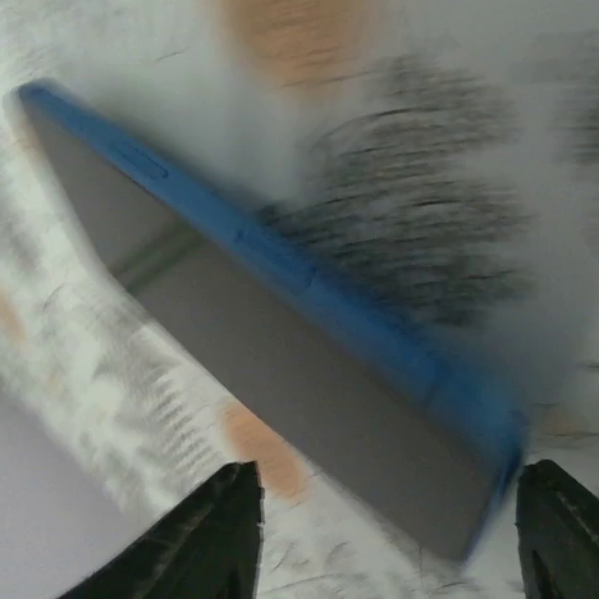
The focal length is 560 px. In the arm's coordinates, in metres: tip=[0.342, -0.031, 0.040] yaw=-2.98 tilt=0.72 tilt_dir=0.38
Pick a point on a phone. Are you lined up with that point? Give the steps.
Phone: at (405, 420)
Spot straight below the gripper: (426, 453)
Gap right in the picture ≈ -0.004 m
Gap up in the picture ≈ 0.007 m
Picture right, in the arm's axes = (cos(yaw), sin(yaw)) = (cos(-2.98), sin(-2.98)) = (-0.987, -0.161)
Picture up, in the arm's axes = (-sin(yaw), cos(yaw)) = (0.161, -0.987)
Move = gap right · picture right + gap up · picture up = -0.004 · (-0.987, -0.161) + 0.007 · (0.161, -0.987) = (0.005, -0.006) m
Target = tip + move = (0.342, -0.031) + (0.005, -0.006) = (0.347, -0.037) m
Length of the move = √(0.005² + (-0.006)²) = 0.008 m
Lined up (within 0.02 m)? 0.008 < 0.02, so yes
